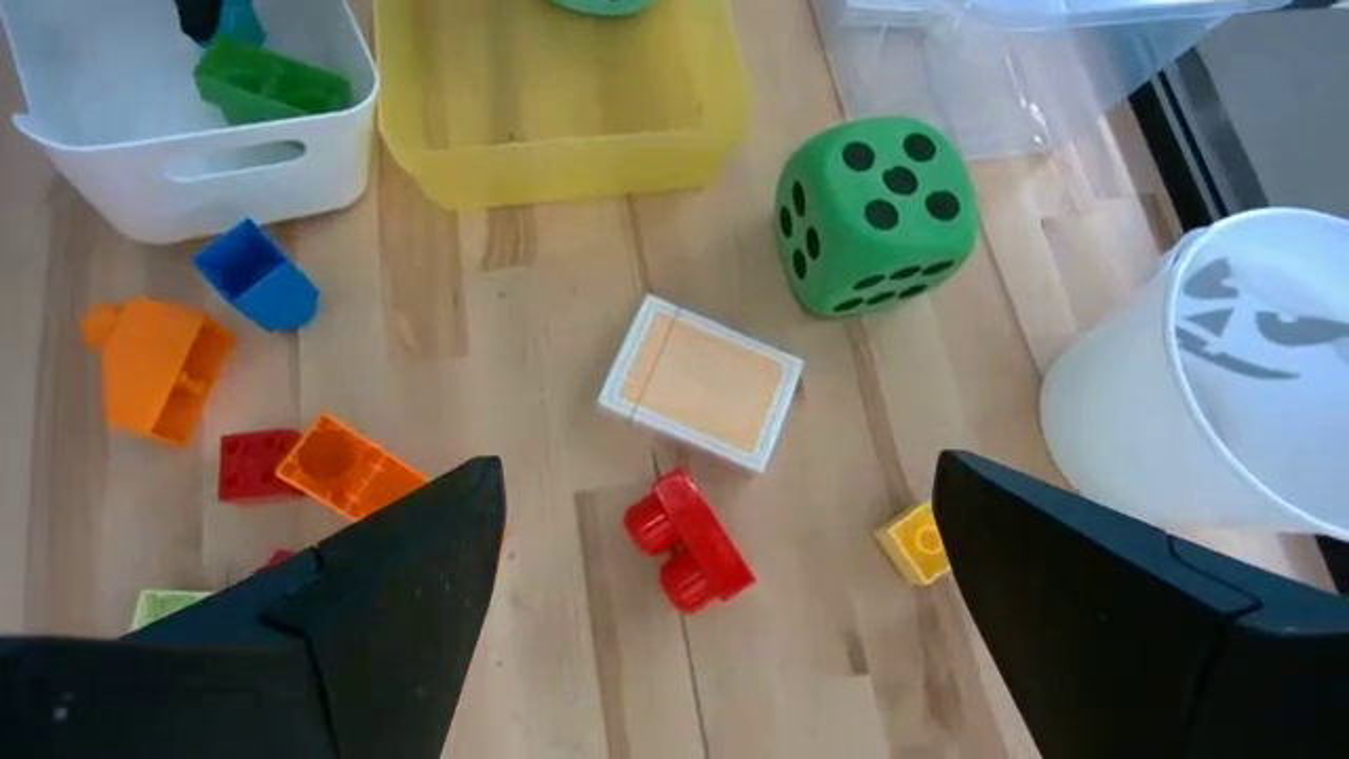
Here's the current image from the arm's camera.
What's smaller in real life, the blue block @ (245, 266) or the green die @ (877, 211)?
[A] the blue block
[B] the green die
[A] the blue block
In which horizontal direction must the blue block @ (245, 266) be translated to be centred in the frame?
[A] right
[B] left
[A] right
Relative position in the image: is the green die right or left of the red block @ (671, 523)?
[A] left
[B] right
[B] right
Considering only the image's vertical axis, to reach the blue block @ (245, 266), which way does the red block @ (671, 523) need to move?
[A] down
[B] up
[B] up
